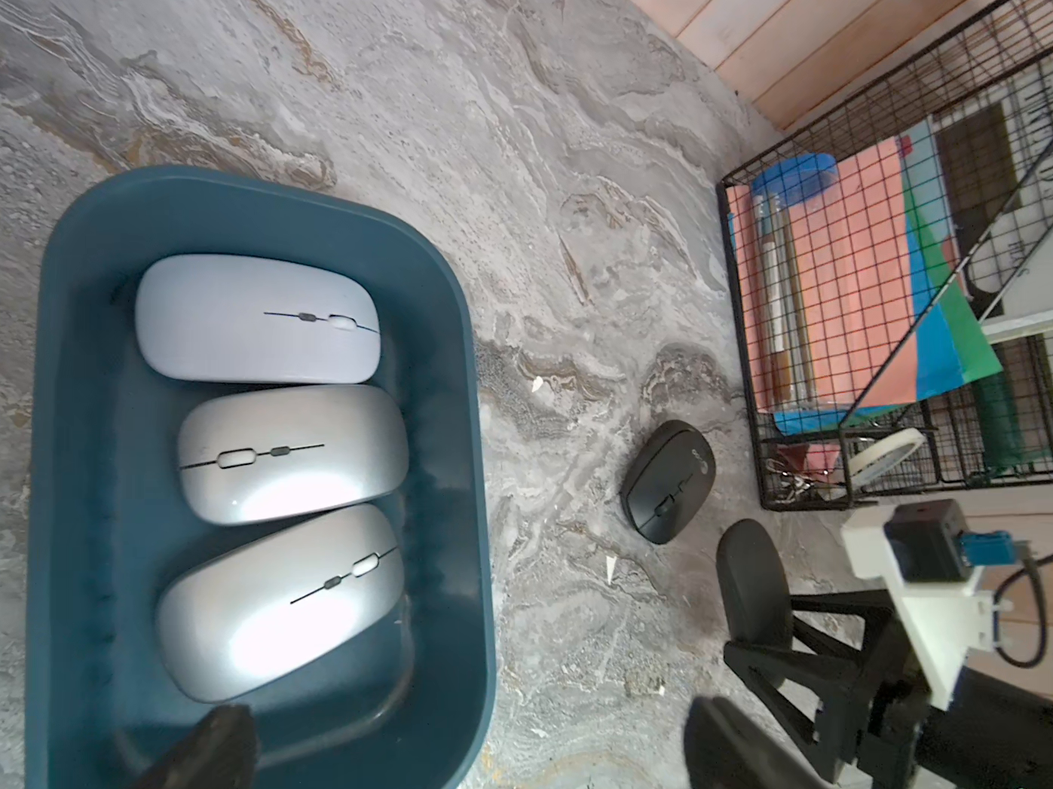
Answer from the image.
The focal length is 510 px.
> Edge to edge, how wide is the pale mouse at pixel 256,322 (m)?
0.057 meters
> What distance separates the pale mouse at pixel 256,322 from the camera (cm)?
Estimated at 23.7 centimeters.
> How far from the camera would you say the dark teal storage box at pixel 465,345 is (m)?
It's about 0.245 meters away.
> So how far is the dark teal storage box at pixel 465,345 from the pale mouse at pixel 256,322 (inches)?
Roughly 3.9 inches.
